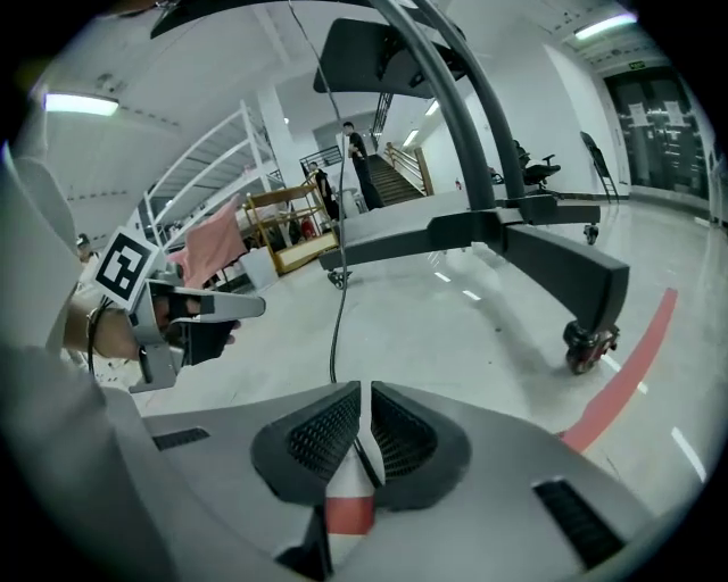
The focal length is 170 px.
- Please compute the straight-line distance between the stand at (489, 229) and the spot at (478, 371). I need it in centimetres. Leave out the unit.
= 22.8
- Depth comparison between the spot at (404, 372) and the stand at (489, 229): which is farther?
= stand at (489, 229)
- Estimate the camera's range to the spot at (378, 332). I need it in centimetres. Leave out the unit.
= 28.1
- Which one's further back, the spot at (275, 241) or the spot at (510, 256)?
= spot at (275, 241)
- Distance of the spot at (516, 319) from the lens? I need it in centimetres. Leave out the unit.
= 19.4
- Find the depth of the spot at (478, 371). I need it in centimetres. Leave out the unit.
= 15.9
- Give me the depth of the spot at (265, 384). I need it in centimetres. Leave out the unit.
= 23.4
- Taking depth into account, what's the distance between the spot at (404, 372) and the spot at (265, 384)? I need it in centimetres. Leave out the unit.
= 21.4
